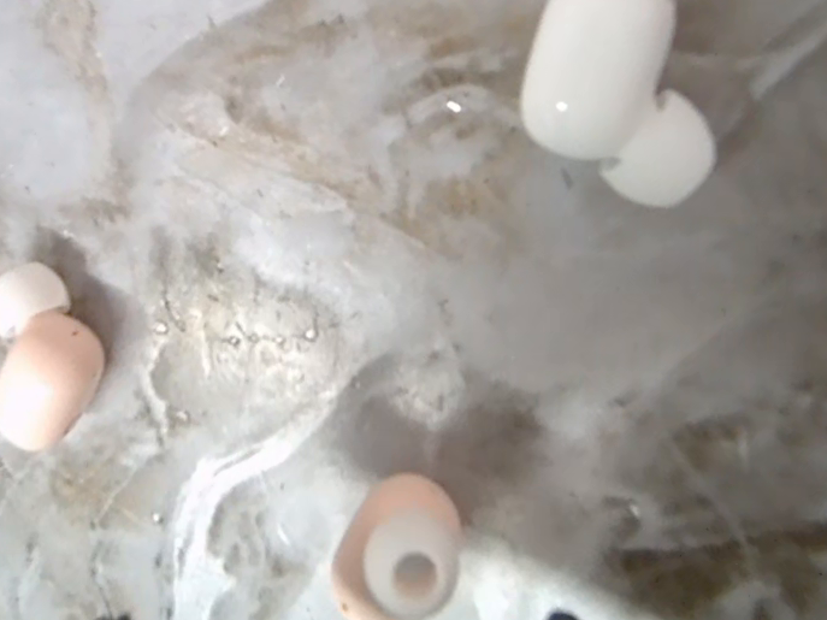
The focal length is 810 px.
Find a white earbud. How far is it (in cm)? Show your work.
Position in the image: (597, 113)
Edges: (521, 111), (661, 72)
Size in the image = √((661 − 521)² + (111 − 72)²) = 145 px
Actual size ≈ 1.6 cm
Depth = focal length × actual size ÷ size in the image = 810 × 1.6 ÷ 145 = 8.9 cm
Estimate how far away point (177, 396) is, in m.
0.132
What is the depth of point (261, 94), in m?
0.117
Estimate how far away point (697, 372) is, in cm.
10.1
